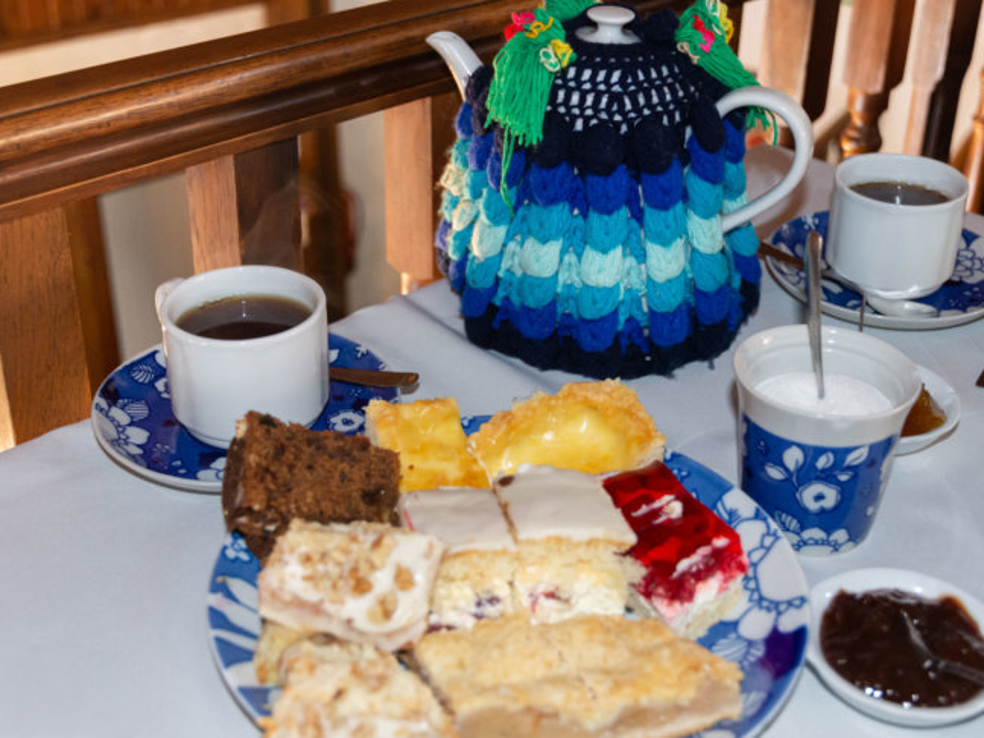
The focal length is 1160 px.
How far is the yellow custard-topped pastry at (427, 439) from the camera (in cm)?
78.5
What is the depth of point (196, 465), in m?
0.90
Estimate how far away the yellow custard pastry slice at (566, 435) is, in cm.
79.2
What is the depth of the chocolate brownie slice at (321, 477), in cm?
73.4
